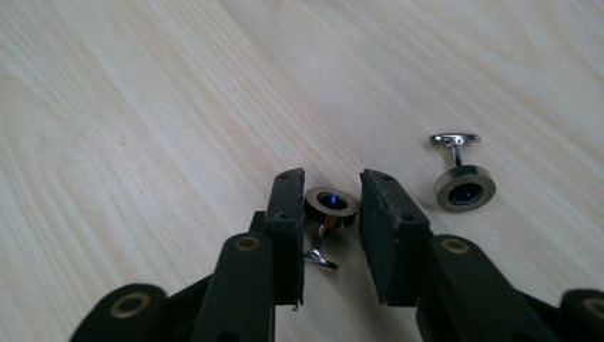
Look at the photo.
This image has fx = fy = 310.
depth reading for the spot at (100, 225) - 117 mm
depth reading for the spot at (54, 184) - 122 mm
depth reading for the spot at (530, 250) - 107 mm
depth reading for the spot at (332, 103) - 122 mm
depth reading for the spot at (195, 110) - 124 mm
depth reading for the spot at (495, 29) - 124 mm
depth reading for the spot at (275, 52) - 127 mm
